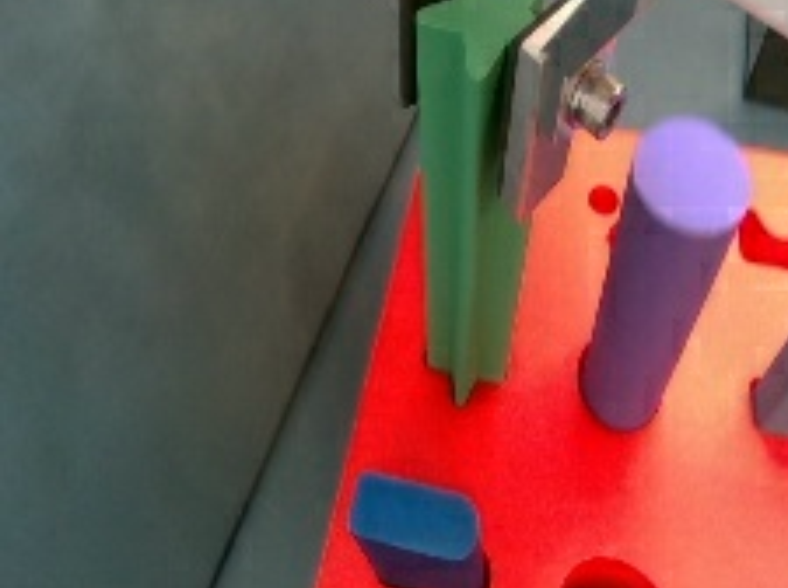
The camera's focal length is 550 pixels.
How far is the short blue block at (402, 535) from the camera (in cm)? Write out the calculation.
Physical span ~ 4.0 cm
Opposite edges: (352, 523), (481, 554)
Span in pixels = sqrt((481 - 352)**2 + (554 - 523)**2) = 133 px
Depth = focal length * physical span / span in pixels = 550 * 4.0 / 133 = 16.5 cm
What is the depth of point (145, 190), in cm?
25.7
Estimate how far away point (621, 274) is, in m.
0.175
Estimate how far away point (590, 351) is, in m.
0.219
